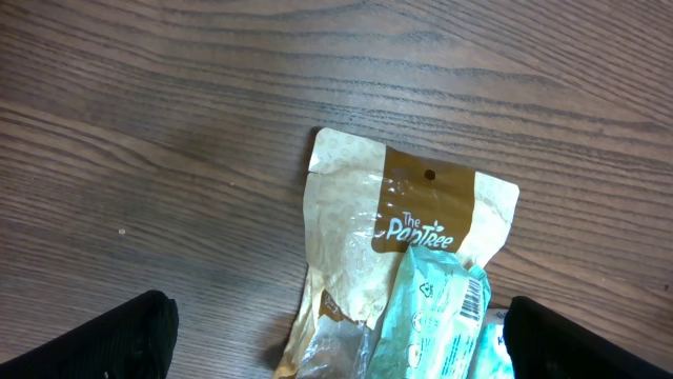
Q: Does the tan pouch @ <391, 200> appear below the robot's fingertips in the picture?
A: No.
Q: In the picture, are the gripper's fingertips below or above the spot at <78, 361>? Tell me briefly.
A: The gripper's fingertips appear above the spot at <78, 361> in the picture.
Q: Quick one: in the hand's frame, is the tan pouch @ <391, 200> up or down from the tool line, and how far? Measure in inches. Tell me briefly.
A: Move 0.8 inches down.
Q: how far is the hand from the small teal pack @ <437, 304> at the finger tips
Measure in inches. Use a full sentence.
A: The small teal pack @ <437, 304> lies roughly 4.9 inches from the fingertips.
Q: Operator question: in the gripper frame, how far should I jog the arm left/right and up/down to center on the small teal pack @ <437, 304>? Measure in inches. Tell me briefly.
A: Go 2.3 inches right and 3.0 inches down.
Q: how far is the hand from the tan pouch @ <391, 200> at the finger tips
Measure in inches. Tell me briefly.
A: The tan pouch @ <391, 200> lies roughly 4.5 inches from the fingertips.
